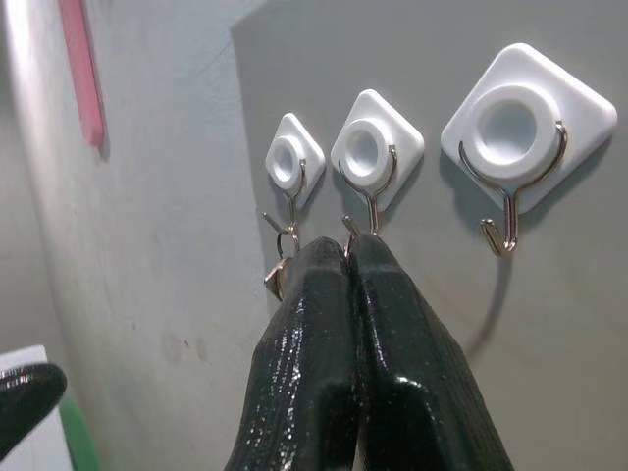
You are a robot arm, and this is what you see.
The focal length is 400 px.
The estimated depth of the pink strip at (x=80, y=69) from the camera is 51.7 centimeters.
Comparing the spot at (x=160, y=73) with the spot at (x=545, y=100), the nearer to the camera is the spot at (x=545, y=100).
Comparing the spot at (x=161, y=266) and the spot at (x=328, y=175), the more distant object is the spot at (x=161, y=266).
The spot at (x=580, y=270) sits 11.6 centimeters from the camera.
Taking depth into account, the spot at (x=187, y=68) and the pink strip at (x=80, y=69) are 31.7 centimeters apart.
